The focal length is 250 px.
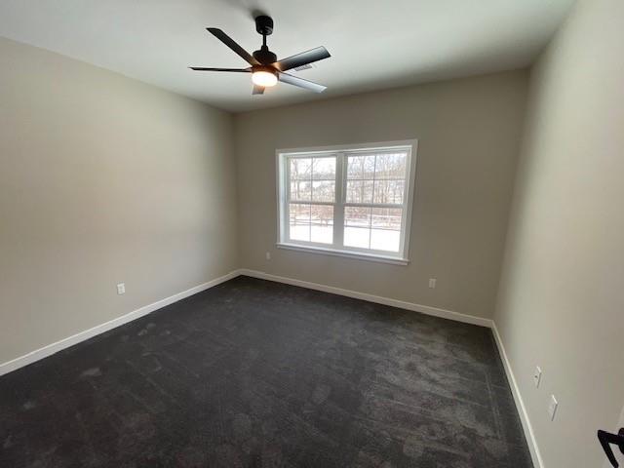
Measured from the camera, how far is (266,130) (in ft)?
12.0

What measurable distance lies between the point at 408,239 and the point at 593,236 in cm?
190

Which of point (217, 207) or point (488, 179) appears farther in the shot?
point (217, 207)

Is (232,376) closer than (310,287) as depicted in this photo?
Yes

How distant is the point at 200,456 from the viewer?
4.52 ft

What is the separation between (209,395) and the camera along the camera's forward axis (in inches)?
70.7

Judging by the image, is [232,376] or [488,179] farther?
[488,179]

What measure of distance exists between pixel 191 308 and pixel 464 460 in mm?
2929

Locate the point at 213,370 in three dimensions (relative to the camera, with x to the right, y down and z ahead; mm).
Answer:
(-812, 1124, 2039)

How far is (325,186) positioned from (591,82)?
2590mm

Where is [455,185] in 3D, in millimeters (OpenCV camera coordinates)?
(1542, -518, 2666)

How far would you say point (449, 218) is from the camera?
273 cm

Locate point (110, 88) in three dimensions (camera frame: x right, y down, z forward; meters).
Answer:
(-1.98, -1.44, 2.45)

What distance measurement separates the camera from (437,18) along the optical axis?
165cm

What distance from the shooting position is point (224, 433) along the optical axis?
151 cm

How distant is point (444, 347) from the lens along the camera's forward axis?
7.76ft

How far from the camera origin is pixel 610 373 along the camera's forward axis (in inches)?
34.9

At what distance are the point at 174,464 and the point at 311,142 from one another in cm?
328

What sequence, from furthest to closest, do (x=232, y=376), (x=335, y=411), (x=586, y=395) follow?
(x=232, y=376), (x=335, y=411), (x=586, y=395)

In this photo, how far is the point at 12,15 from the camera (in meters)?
1.62

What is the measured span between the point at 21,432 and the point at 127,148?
2.39 metres

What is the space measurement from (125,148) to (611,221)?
3642 mm

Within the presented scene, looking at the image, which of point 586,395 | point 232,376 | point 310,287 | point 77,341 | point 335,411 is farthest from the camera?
point 310,287
